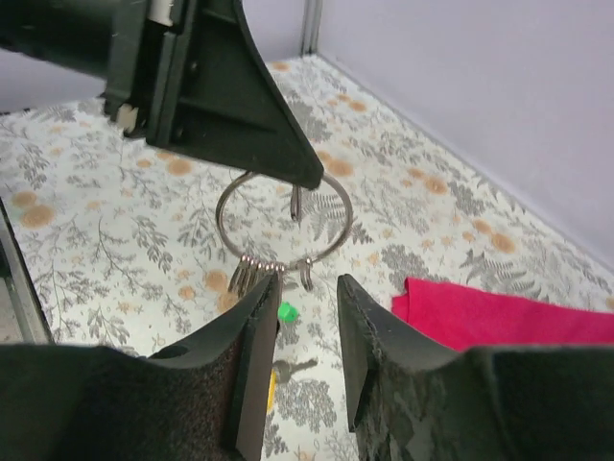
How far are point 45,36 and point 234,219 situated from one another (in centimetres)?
38.8

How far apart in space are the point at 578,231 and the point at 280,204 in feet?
1.655

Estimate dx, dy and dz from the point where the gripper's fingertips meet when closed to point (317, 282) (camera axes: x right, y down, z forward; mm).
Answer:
(9, 44, 340)

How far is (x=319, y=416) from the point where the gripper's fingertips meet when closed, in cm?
28.8

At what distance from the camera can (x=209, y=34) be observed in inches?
6.53

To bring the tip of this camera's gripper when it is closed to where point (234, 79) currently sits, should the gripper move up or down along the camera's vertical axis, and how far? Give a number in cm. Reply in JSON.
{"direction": "up", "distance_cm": 9.1}

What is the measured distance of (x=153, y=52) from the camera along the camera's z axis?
15.9cm

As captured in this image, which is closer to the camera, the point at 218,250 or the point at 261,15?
the point at 218,250

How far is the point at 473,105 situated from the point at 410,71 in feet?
0.517

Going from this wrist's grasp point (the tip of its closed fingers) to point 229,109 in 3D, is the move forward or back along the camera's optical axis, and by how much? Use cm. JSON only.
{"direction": "forward", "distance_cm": 2.7}

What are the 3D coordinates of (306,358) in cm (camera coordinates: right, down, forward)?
(-0.4, 13.9, 42.1)

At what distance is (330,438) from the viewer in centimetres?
37.1

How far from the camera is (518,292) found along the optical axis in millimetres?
531

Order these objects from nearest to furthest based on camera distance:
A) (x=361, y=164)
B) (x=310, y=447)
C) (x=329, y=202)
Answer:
(x=310, y=447) → (x=329, y=202) → (x=361, y=164)

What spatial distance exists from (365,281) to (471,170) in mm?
360

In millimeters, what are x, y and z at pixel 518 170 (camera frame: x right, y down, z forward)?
(376, -116, 674)

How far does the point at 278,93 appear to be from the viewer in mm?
179

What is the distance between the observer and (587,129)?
56.4 cm

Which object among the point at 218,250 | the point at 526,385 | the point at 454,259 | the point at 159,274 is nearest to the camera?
the point at 526,385

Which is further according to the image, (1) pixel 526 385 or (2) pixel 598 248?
(2) pixel 598 248

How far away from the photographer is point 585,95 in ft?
1.805

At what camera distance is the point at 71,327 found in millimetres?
403

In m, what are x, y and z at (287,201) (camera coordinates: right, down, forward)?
(-0.035, -0.052, 0.578)

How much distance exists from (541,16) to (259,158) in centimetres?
59.6

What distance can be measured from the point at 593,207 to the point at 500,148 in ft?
0.589

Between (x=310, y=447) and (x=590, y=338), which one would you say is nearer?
(x=310, y=447)

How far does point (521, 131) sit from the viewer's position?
64.2 centimetres
